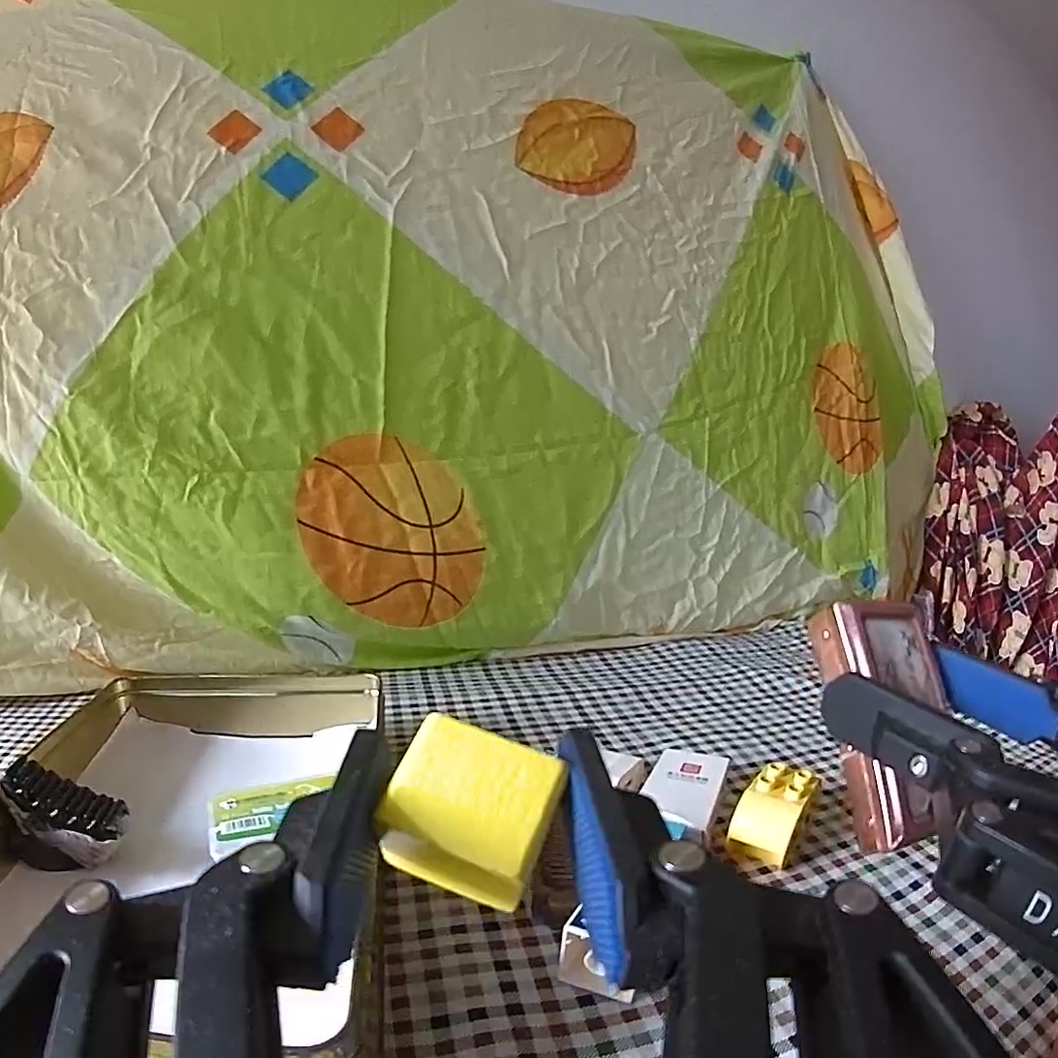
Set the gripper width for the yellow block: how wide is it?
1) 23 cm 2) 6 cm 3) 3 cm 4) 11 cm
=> 3
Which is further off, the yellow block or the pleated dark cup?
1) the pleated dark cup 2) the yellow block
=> 1
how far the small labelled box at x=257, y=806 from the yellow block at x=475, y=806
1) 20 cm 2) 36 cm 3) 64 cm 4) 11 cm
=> 1
